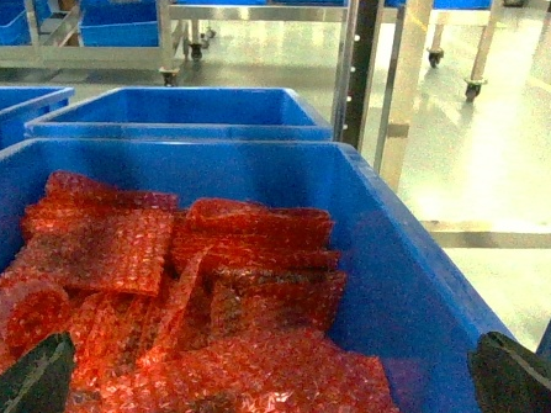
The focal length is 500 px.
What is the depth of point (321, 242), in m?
0.46
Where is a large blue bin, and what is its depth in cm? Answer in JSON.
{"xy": [132, 112], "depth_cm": 97.2}
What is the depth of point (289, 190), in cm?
53.7
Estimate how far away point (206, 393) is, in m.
0.27
